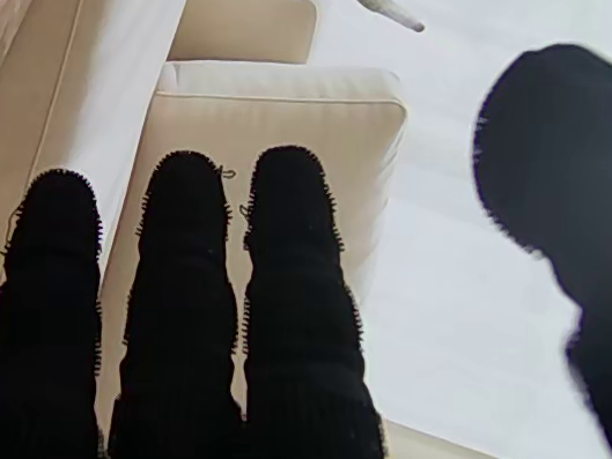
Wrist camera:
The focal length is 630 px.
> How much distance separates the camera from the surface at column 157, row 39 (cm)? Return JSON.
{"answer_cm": 54.4}
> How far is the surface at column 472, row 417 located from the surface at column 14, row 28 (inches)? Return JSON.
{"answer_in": 19.8}
